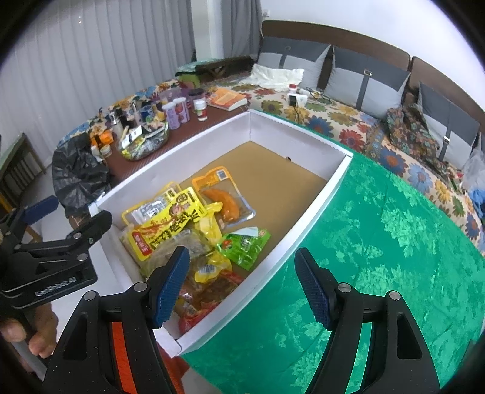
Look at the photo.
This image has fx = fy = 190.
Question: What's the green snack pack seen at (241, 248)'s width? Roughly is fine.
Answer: 0.07 m

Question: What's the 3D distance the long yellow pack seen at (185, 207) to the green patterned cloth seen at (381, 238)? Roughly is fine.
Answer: 0.44 m

